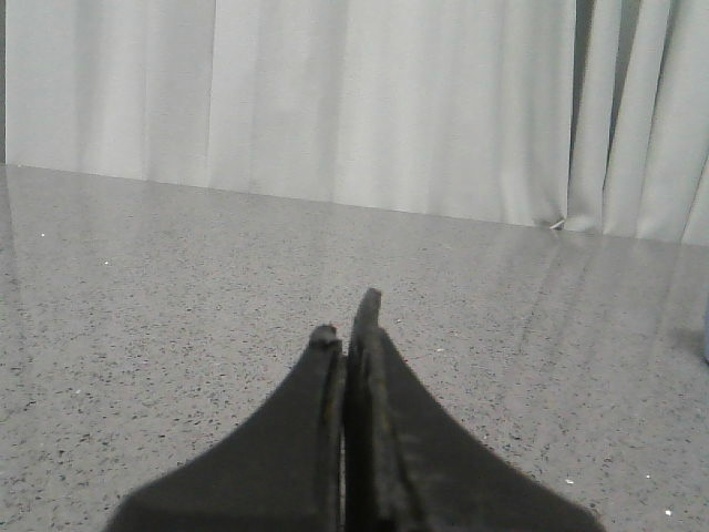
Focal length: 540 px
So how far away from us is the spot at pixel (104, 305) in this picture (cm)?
About 39.2 cm.
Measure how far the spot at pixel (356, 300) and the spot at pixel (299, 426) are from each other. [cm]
About 37.9 cm.
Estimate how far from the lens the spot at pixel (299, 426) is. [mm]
About 74 mm.
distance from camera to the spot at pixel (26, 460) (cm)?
About 23.7 cm.
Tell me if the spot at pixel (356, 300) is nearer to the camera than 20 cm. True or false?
False.
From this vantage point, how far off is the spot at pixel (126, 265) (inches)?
About 18.5 in.
